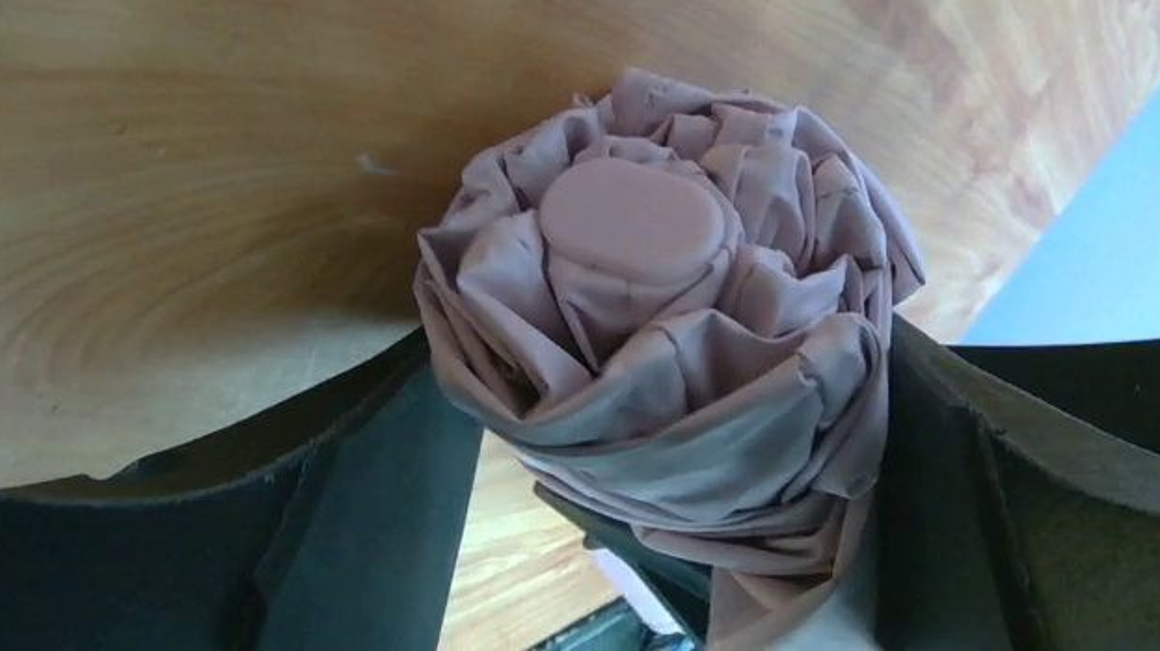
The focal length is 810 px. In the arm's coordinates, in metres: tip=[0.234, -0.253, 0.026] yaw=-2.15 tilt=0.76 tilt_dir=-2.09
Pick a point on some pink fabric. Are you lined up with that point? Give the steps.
Pink fabric: pixel (660, 292)
Where the gripper would land if lowered vertically: (583, 233)
Gap right in the image ≈ -0.020 m (measured in the arm's xy plane; from this camera angle, the point appears right of the landing spot)
Gap up in the image ≈ 0.044 m (measured in the arm's xy plane; from this camera angle, the point appears below the landing spot)
Image right, in the arm's axes = (cos(yaw), sin(yaw)) = (cos(-2.15), sin(-2.15)) = (-0.547, -0.837)
Image up, in the arm's axes = (-sin(yaw), cos(yaw)) = (0.837, -0.547)
Move = gap right · image right + gap up · image up = -0.020 · (-0.547, -0.837) + 0.044 · (0.837, -0.547) = (0.048, -0.007) m
Goal = tip + move = (0.234, -0.253) + (0.048, -0.007) = (0.282, -0.260) m
Length of the move = √(0.048² + (-0.007)²) = 0.049 m
Lined up (within 0.02 m)? 0.049 ≥ 0.02, so no
